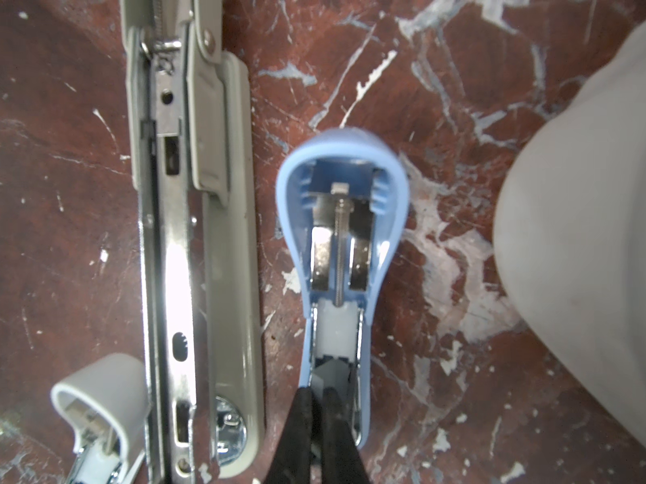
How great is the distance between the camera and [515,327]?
0.10m

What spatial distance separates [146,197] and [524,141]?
12.6 centimetres

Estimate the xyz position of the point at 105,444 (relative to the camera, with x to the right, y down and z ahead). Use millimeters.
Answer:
(-86, 74, 103)

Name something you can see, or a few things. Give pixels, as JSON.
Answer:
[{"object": "small blue stapler", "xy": [344, 234]}]

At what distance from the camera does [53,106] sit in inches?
4.35

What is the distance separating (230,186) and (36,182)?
0.09m

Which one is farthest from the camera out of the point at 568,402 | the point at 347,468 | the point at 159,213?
the point at 568,402

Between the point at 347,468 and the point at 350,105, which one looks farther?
the point at 350,105

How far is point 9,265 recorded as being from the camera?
0.12 meters

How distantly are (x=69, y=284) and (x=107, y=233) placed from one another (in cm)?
3.0

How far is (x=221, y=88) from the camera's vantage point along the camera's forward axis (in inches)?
3.68

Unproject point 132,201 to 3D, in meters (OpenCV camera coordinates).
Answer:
(-0.080, -0.016, 0.111)

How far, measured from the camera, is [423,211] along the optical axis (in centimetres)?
10.2

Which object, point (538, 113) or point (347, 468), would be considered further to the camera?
point (538, 113)

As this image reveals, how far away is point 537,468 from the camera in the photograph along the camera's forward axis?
0.11 meters

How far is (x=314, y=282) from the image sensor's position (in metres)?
0.09

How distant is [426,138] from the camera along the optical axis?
10.0cm

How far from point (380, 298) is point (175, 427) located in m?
0.08
